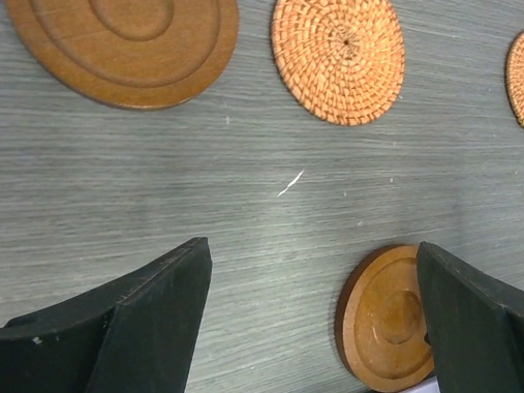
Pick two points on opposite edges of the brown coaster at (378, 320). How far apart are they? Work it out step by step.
Actual size ≈ 10.3 cm
Edges: (371, 255), (390, 392)
Apparent size = √((390 - 371)² + (392 - 255)²) = 138 px
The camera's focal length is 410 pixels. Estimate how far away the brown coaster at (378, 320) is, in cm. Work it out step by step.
Distance from the camera = focal length · actual size / apparent size = 410 · 10.3 / 138 = 30.6 cm
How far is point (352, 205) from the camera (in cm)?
28.7
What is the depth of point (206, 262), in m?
0.142
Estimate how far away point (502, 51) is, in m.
0.364
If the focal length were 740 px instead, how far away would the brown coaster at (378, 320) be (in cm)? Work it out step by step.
Distance from the camera = focal length · actual size / apparent size = 740 · 10.3 / 138 = 55.2 cm
